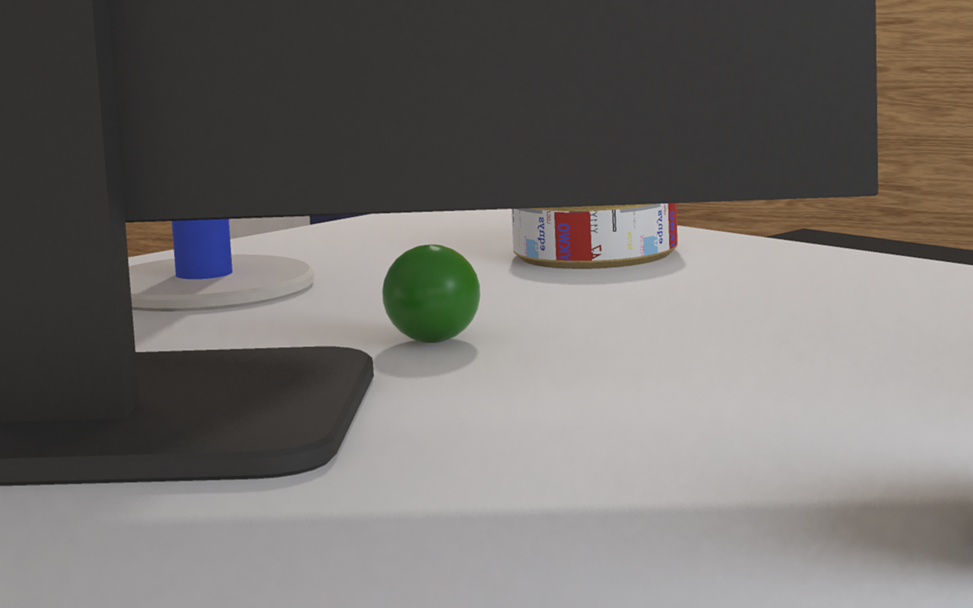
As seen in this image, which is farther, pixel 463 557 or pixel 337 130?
pixel 337 130

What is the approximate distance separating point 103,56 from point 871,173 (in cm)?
28.5

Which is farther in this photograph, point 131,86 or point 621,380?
point 621,380

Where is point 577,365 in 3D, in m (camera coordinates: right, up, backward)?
(0.037, -0.026, -0.957)

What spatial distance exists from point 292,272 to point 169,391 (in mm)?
253

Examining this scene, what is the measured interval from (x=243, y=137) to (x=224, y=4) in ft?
0.16

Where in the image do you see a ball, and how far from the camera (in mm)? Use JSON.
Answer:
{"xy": [431, 293], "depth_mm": 989}

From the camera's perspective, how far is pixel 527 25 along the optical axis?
85.1 cm

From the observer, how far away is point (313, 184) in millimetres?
868

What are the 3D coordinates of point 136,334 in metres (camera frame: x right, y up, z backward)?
(-0.160, -0.014, -1.060)

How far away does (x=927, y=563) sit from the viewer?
0.69m

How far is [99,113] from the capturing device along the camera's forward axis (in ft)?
2.76

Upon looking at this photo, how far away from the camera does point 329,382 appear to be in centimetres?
90.5

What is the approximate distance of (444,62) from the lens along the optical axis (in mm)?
856

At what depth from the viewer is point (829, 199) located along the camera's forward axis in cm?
385.3

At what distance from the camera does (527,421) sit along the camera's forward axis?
87.1 cm

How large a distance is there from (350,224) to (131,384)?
46.6 cm

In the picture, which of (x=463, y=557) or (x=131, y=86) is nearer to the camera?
(x=463, y=557)
